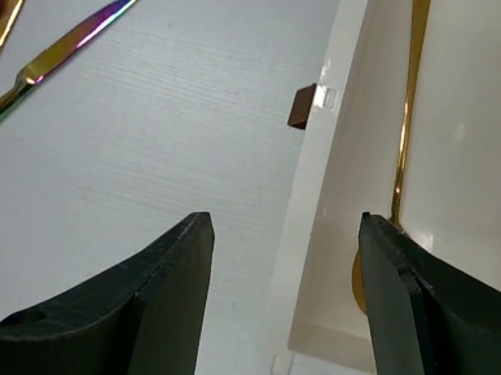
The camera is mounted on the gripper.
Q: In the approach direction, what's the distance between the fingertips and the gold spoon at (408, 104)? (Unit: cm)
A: 14.4 centimetres
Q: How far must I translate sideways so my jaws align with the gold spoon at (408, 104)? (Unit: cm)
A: right 7.5 centimetres
